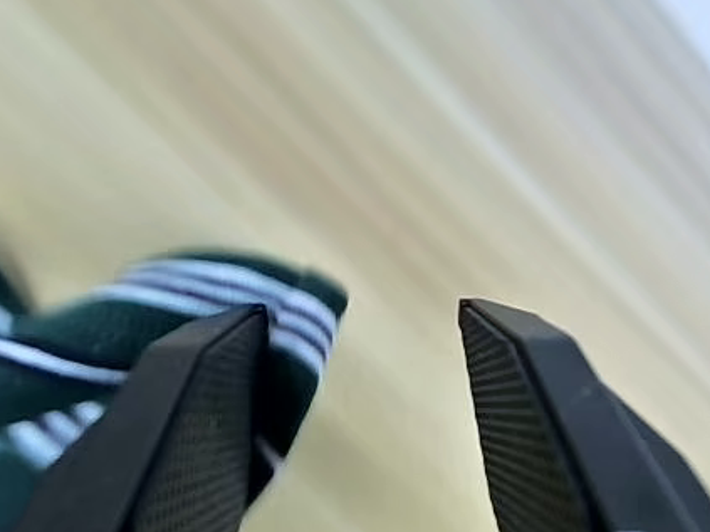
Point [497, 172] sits 221mm from the camera.
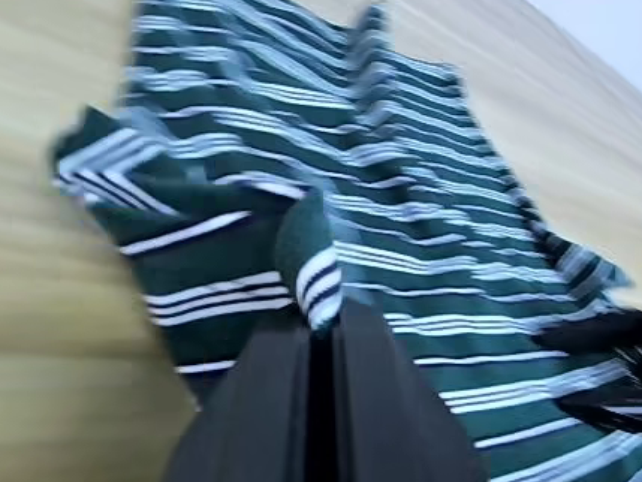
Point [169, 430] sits 120mm from the camera.
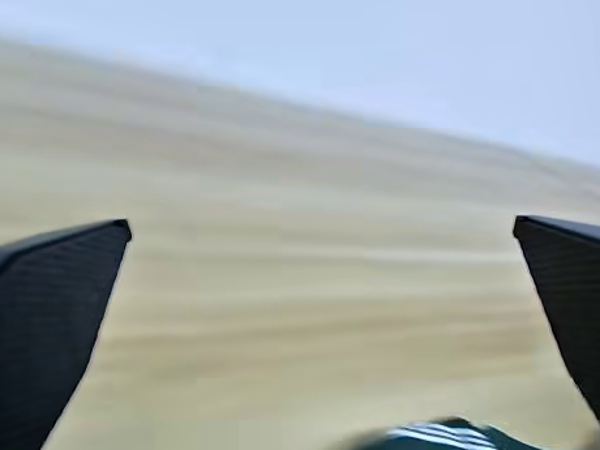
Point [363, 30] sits 542mm from the camera.
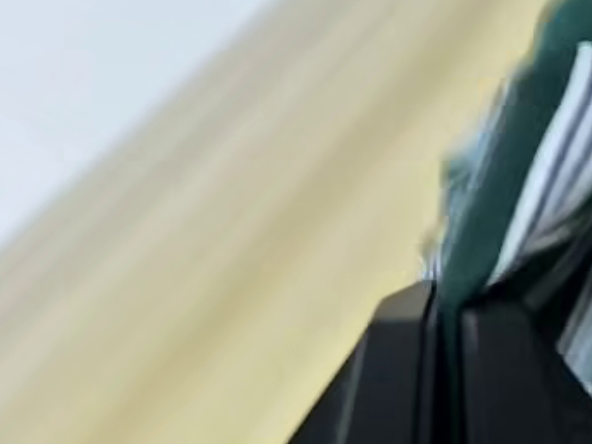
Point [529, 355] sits 63mm from the camera.
